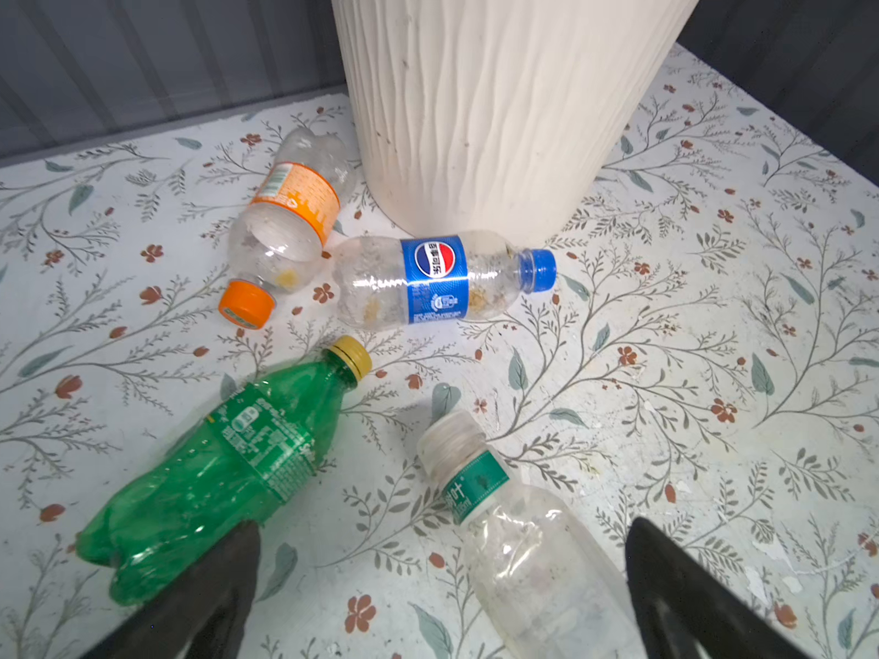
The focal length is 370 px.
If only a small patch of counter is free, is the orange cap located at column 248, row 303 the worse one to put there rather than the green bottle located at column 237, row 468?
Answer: No.
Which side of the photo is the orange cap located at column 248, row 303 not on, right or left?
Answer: Right.
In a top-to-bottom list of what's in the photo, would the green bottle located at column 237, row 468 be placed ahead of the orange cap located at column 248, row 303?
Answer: No.
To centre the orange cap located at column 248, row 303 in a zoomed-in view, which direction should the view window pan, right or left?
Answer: Left.
